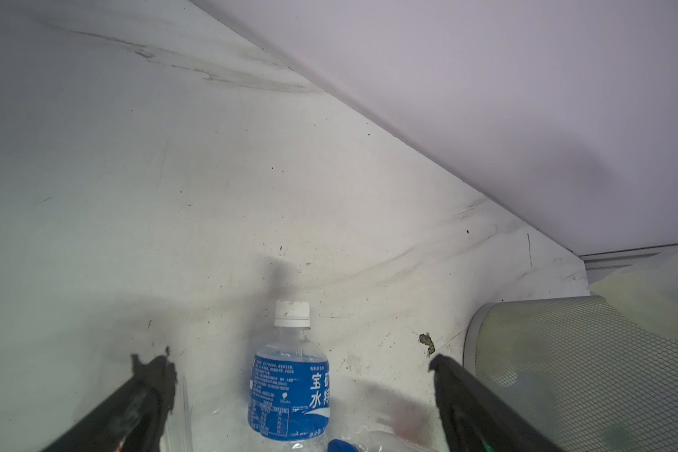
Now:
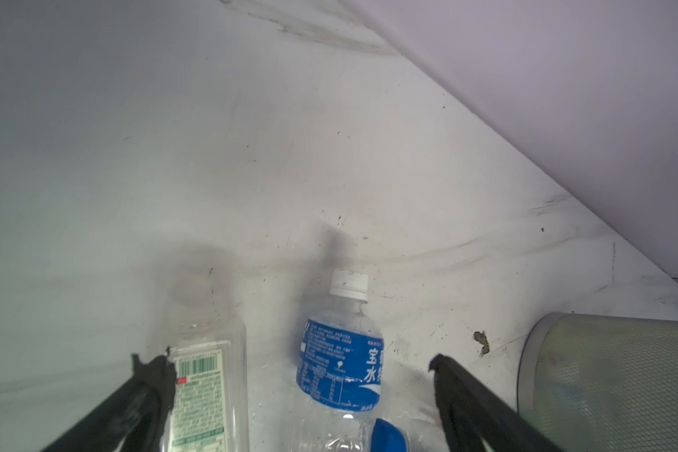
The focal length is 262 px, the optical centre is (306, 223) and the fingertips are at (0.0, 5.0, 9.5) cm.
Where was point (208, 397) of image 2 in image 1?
out of view
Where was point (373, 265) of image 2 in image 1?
[318, 289]
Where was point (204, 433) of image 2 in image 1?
out of view
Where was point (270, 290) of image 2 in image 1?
[216, 331]
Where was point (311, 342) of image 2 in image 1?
[257, 378]
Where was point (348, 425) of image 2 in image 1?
out of view
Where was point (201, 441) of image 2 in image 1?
out of view
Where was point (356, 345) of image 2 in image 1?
[299, 374]
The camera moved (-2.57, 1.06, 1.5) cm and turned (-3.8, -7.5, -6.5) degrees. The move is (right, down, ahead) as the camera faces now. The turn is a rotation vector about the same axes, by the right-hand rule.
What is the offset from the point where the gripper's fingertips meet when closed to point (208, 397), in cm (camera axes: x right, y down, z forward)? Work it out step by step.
In image 1: out of view, so can't triangulate
Estimated depth ≈ 14.8 cm
Right of the camera ≈ -5.5 cm
Down from the camera ≈ 9.2 cm
Offset = (right, down, depth) - fingertips = (-5.5, 9.2, 14.8) - (0.0, 5.0, 9.5) = (-5.5, 4.2, 5.3) cm
Between the fingers? no
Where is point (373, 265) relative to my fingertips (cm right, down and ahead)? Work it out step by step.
In image 1: (318, 289)
Lens distortion: small
Corrected for the turn = (318, 289) rotated by (3.8, 7.5, 6.5) degrees = (346, 274)
Disparity in x = 346 - 373 = -27 px
Pixels from centre = 346 - 306 = 40 px
Depth = (focal length * move right - pixels from centre * move ahead) / disparity = (262 * (-2.57) - 40 * 1.5) / (-27) = (-673.34 - 60) / (-27) = -733.34 / (-27) = 27.2 cm
Right of the camera ≈ 6.9 cm
Down from the camera ≈ 4.1 cm
Offset = (right, down, depth) - fingertips = (6.9, 4.1, 27.2) - (0.0, 5.0, 9.5) = (6.9, -0.9, 17.7) cm
Between the fingers? no
